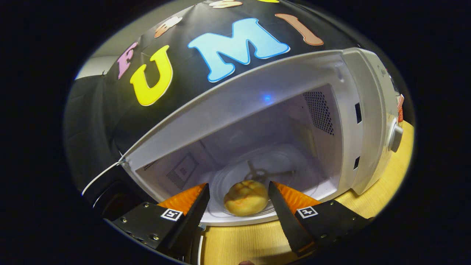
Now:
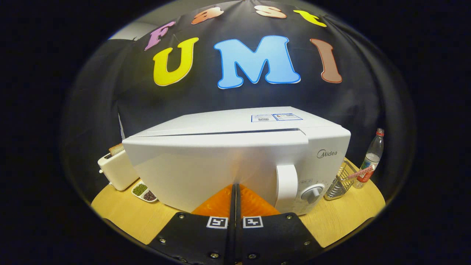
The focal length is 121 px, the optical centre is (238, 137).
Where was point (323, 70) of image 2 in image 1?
[303, 36]
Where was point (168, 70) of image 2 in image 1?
[150, 86]
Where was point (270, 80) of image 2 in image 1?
[261, 56]
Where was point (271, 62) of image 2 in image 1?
[253, 40]
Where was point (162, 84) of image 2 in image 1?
[150, 103]
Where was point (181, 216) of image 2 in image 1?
on the gripper
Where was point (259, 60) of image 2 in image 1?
[240, 42]
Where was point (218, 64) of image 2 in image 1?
[200, 61]
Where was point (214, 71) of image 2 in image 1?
[199, 68]
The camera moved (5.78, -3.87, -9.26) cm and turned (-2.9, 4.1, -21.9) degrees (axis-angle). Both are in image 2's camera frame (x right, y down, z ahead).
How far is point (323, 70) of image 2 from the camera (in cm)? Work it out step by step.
Match in image 1: (303, 36)
Lens distortion: too large to triangulate
Depth ≈ 35.8 cm
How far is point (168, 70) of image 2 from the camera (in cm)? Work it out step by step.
Match in image 1: (150, 86)
Lens distortion: too large to triangulate
Depth ≈ 45.9 cm
